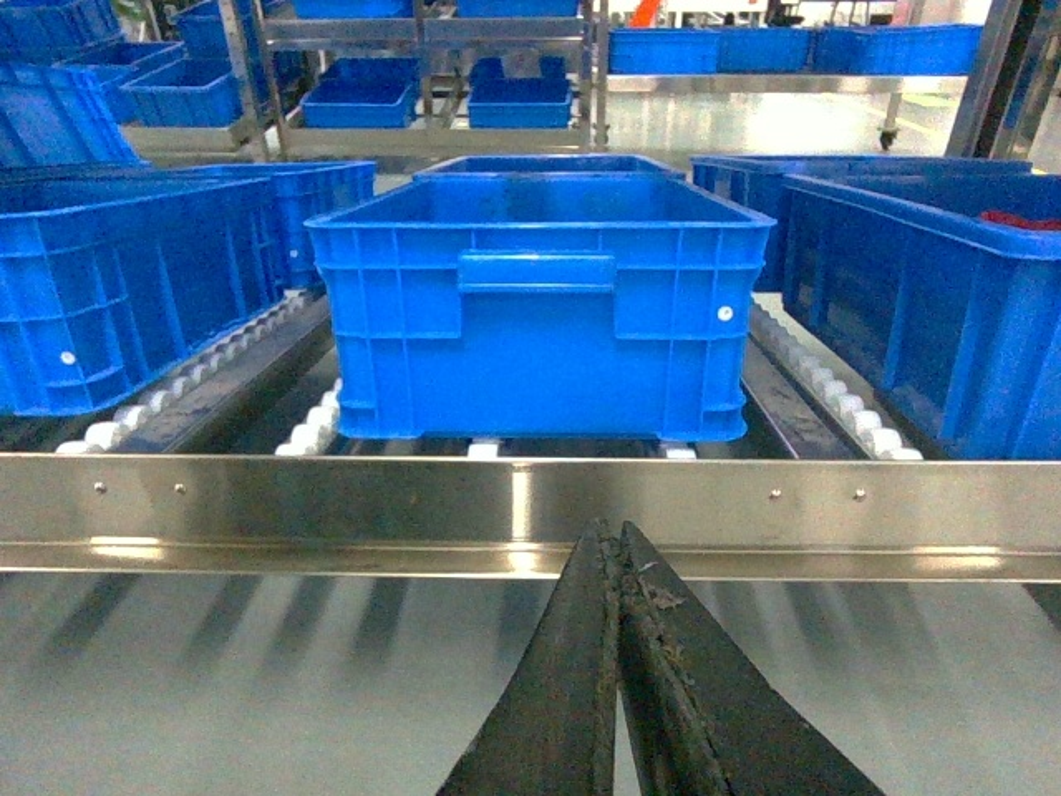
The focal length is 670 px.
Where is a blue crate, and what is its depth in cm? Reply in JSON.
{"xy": [528, 305], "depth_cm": 46.5}
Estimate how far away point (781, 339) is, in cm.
71.9
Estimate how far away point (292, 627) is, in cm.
83.3
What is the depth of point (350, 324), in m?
0.478
